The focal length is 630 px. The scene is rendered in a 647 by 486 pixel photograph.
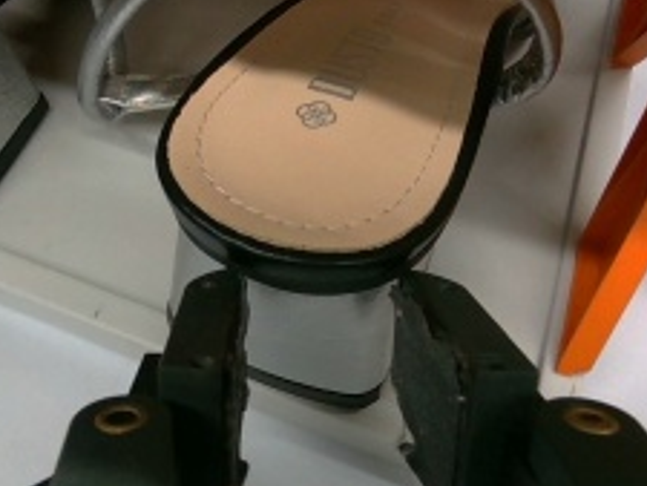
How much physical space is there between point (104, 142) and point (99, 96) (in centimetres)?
2.0

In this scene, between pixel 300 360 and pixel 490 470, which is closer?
pixel 490 470

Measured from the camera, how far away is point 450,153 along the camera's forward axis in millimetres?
93

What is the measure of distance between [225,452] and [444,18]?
0.295 ft

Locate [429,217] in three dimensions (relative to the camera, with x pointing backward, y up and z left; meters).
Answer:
(-0.085, 0.003, -0.014)

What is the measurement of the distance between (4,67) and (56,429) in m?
0.091

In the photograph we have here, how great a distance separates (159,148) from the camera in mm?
89

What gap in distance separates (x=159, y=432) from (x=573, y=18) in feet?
0.672

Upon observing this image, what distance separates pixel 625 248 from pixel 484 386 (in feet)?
0.253

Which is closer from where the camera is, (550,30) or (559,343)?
(550,30)

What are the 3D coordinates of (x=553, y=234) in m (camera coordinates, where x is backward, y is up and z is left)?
(-0.169, 0.002, -0.059)

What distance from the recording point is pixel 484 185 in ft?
0.579

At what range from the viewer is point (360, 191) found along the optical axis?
0.283ft

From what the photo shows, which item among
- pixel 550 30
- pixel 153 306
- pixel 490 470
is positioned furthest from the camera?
pixel 153 306

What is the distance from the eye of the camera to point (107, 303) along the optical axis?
14.4cm

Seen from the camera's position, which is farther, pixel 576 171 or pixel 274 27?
pixel 576 171

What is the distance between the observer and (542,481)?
6.6 centimetres

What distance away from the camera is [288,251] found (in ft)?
0.260

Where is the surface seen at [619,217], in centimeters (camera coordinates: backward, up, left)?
(-14.2, 0.5, -6.4)

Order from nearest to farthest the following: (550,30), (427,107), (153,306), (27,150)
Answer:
(427,107) < (550,30) < (153,306) < (27,150)

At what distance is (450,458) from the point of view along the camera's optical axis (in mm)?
75

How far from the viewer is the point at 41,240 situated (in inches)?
6.02
